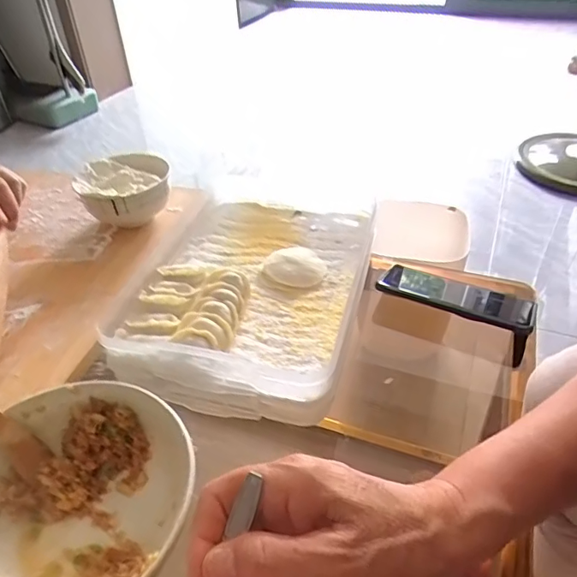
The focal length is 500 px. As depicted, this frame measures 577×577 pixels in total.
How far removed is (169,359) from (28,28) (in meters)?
2.078

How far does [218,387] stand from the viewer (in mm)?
431

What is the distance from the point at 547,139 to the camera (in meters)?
1.988

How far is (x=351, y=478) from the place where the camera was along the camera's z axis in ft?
0.774

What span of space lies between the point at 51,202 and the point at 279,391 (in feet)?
1.696

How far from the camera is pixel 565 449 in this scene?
25.6 centimetres

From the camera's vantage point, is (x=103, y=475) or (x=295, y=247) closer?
(x=103, y=475)

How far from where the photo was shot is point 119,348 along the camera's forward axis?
436 millimetres

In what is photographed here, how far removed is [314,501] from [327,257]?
0.377 m

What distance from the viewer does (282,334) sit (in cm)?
47.9

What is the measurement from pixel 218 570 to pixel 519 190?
1.871 metres

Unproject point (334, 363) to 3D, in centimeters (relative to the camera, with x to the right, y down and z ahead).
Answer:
(3.8, 6.2, 41.2)

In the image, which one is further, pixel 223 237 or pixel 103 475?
pixel 223 237

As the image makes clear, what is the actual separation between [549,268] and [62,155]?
1.826 m

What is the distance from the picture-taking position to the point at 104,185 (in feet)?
2.177

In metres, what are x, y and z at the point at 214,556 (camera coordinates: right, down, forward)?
(-0.033, 0.118, 0.219)

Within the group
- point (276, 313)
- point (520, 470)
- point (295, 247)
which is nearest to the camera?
point (520, 470)

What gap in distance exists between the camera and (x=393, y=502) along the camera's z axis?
228mm

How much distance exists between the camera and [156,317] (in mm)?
477

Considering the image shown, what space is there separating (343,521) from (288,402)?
0.680 feet

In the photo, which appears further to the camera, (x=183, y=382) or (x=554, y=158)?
(x=554, y=158)

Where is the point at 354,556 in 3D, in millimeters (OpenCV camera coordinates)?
(28, 113, 209)

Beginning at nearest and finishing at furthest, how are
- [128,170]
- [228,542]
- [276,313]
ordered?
[228,542] → [276,313] → [128,170]
